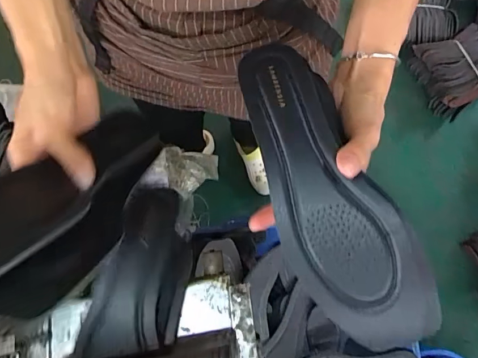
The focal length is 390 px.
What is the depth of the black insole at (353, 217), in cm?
27.1
